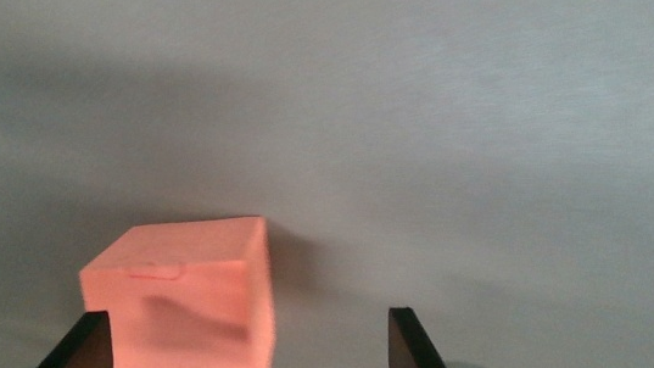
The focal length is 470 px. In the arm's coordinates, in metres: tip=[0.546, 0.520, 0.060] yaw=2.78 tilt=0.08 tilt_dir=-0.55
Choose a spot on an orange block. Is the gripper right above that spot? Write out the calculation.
Orange block: at (182, 321)
Where the gripper would land: (250, 317)
Gap right in the picture: about -0.024 m
Gap up in the picture: about 0.001 m
Picture right, in the arm's axes = (cos(yaw), sin(yaw)) = (cos(2.78), sin(2.78)) = (-0.935, 0.354)
Picture up, in the arm's axes = (-sin(yaw), cos(yaw)) = (-0.354, -0.935)
Move = gap right * picture right + gap up * picture up = -0.024 * (-0.935, 0.354) + 0.001 * (-0.354, -0.935) = (0.022, -0.009) m
Goal = tip + move = (0.546, 0.520) + (0.022, -0.009) = (0.568, 0.511) m
Distance to move = sqrt(0.022^2 + (-0.009)^2) = 0.024 m
Lined up (within 0.02 m)? 0.024 >= 0.02, so no
